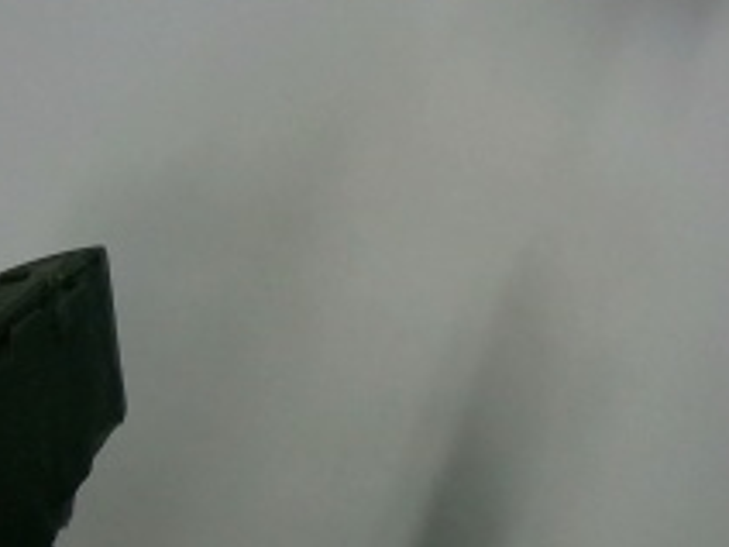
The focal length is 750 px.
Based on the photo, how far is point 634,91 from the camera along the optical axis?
22.1 cm

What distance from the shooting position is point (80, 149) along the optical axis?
0.21 meters

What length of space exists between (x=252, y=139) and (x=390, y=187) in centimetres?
4.2

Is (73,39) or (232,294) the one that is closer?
(232,294)

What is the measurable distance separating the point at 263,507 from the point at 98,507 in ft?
0.12

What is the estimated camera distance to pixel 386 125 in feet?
0.71

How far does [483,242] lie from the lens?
0.20 meters

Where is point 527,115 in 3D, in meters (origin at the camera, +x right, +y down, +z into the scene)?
(0.049, -0.047, 0.218)

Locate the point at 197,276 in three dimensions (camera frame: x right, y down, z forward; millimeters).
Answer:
(-43, 1, 199)

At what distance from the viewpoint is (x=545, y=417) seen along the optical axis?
0.18m

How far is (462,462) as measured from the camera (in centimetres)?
18.0

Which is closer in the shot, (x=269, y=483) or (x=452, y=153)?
(x=269, y=483)

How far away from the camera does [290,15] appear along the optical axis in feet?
0.76

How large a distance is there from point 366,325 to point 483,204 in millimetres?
48

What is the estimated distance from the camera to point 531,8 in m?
0.23

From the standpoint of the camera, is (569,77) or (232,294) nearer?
(232,294)

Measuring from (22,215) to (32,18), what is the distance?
67 millimetres

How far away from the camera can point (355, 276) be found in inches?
7.81

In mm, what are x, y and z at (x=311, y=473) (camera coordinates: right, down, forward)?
(-12, 47, 180)

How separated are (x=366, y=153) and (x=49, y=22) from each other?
0.11 m

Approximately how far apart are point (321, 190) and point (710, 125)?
0.387 feet
